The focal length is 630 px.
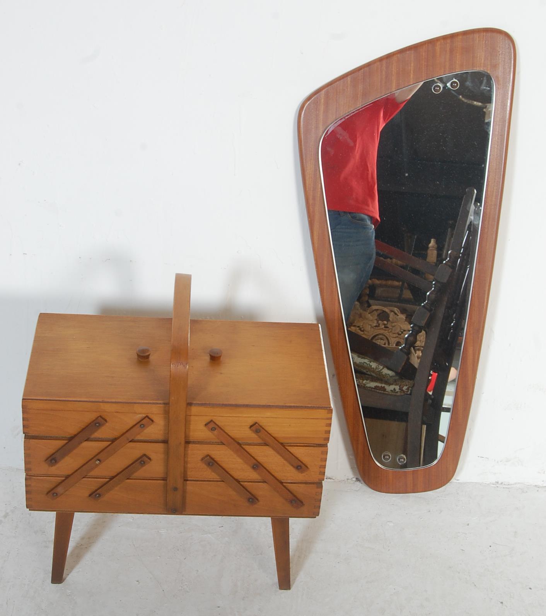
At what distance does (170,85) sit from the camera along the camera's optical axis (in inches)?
55.6

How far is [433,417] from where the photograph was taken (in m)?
1.66

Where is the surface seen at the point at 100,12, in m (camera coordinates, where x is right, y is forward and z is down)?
(-0.37, 1.36, -0.63)

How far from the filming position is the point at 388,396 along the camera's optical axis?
5.35 ft

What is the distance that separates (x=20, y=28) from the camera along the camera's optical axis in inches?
53.8

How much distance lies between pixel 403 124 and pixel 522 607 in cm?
116

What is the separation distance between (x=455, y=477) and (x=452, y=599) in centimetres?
44

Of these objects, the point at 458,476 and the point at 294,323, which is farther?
the point at 458,476

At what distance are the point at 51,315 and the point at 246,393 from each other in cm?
52

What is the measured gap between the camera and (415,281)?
1.54 metres

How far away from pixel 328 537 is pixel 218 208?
2.91ft

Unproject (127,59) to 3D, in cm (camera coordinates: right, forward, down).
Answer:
(-32, 139, -55)

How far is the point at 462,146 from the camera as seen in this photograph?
1.45m

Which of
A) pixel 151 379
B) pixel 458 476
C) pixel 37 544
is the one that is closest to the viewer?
pixel 151 379

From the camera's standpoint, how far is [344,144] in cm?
145

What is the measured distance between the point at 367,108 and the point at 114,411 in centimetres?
85

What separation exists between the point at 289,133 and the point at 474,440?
1021 millimetres

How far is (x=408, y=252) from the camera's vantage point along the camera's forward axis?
151 centimetres

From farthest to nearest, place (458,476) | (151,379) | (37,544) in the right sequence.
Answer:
(458,476) → (37,544) → (151,379)

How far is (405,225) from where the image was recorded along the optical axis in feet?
4.89

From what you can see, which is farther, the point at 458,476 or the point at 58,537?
the point at 458,476

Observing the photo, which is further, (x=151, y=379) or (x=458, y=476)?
(x=458, y=476)

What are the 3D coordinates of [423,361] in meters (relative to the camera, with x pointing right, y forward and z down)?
(0.38, 1.60, 0.14)
